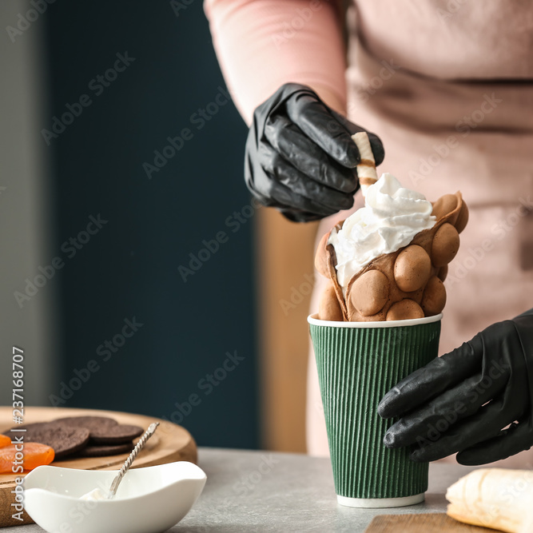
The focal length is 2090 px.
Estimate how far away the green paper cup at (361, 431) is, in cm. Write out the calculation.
Edges: (375, 321), (375, 507)
Real span ≈ 12.1 cm
Span in the image = 507 − 321 = 186 px
Distance from the camera = focal length × real span ÷ span in the image = 2090 × 12.1 ÷ 186 = 136.0 cm
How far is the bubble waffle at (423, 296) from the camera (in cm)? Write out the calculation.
Edges: (315, 254), (456, 254)
Real span ≈ 9.1 cm
Span in the image = 456 − 315 = 141 px
Distance from the camera = focal length × real span ÷ span in the image = 2090 × 9.1 ÷ 141 = 134.9 cm
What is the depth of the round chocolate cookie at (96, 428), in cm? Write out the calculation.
Edges: (53, 421), (139, 426)
Real span ≈ 6.0 cm
Span in the image = √((139 − 53)² + (426 − 421)²) = 86 px
Distance from the camera = focal length × real span ÷ span in the image = 2090 × 6.0 ÷ 86 = 145.8 cm
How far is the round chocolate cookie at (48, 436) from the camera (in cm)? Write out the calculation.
Edges: (6, 431), (85, 446)
Real span ≈ 5.6 cm
Span in the image = √((85 − 6)² + (446 − 431)²) = 80 px
Distance from the camera = focal length × real span ÷ span in the image = 2090 × 5.6 ÷ 80 = 146.3 cm
